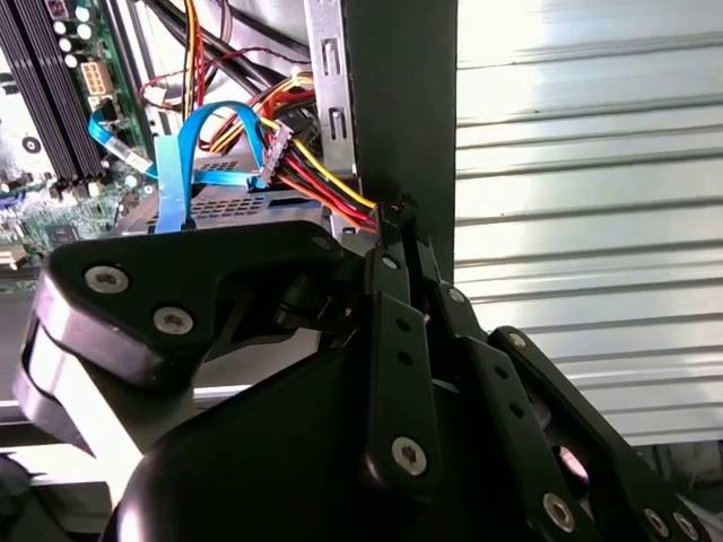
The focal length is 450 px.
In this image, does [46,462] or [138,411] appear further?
[46,462]

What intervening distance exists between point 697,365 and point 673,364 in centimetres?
2.5

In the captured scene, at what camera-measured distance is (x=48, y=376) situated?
7.5cm

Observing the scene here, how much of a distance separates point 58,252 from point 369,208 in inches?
4.37

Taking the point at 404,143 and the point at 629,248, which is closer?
the point at 404,143

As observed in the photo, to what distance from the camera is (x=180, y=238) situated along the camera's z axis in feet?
0.296

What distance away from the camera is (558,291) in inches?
15.87

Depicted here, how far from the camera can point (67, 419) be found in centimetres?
8.1

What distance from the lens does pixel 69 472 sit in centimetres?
51.5

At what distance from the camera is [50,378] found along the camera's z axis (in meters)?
0.075

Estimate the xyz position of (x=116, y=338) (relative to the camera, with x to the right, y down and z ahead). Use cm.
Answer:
(-3.7, 1.0, 6.7)

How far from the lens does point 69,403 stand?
0.073 metres

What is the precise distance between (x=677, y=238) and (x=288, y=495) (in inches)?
16.74

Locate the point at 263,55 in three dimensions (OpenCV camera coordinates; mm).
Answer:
(-64, -142, 295)

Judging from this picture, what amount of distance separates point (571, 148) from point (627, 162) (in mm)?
48

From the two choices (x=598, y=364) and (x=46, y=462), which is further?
(x=46, y=462)

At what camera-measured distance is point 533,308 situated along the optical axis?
41.3cm
